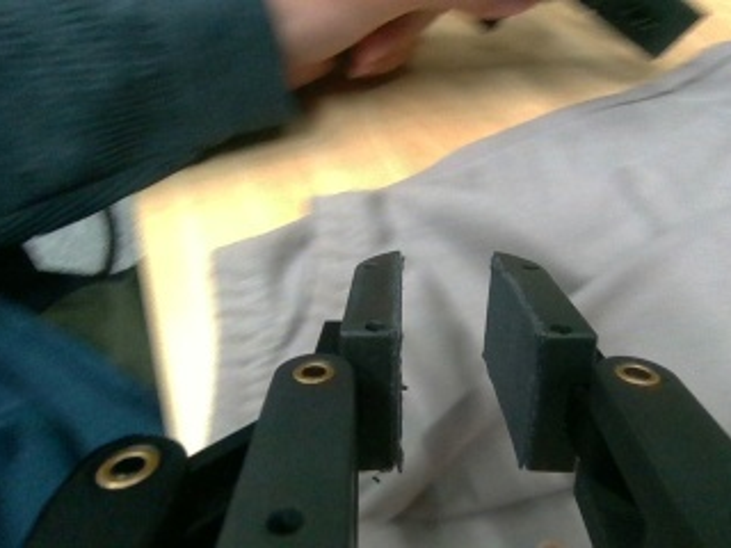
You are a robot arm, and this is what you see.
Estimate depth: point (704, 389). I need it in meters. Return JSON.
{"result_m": 0.148}
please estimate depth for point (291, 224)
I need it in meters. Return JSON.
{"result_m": 0.202}
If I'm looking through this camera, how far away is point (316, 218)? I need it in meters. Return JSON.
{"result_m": 0.203}
